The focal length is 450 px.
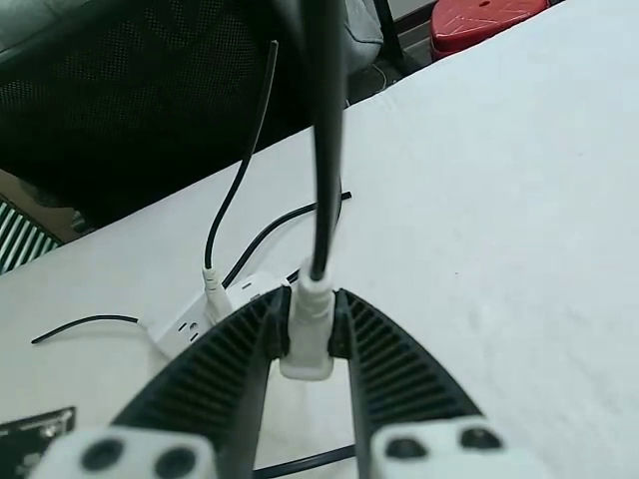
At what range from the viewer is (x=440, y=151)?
1.125 ft

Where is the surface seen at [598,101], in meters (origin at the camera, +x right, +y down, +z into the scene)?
(0.187, -0.096, 0.313)

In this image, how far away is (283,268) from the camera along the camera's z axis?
12.85 inches

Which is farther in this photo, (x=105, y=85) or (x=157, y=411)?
(x=105, y=85)

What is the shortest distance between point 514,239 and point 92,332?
12.83 inches

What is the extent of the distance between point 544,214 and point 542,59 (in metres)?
0.17

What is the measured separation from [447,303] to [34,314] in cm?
37.8

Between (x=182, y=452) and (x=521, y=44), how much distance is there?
42.4 cm

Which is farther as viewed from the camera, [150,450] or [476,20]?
[476,20]

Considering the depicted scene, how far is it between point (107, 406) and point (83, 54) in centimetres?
39.1

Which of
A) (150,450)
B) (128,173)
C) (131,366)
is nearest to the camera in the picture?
(150,450)

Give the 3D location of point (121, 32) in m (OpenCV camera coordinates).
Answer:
(-0.227, -0.228, 0.496)

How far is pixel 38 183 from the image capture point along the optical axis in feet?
2.18

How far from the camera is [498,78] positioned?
1.224ft

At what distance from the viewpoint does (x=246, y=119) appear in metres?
0.65

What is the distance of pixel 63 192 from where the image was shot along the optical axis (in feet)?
2.23

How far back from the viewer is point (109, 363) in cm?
33.4

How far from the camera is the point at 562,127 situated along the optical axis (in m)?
0.31

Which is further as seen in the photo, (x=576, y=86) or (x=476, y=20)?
(x=476, y=20)

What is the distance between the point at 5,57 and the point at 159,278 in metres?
0.32

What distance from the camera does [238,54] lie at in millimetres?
569

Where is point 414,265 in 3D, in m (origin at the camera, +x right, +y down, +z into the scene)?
(0.054, 0.016, 0.282)

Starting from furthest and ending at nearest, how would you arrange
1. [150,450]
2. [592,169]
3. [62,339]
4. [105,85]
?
[105,85]
[62,339]
[592,169]
[150,450]
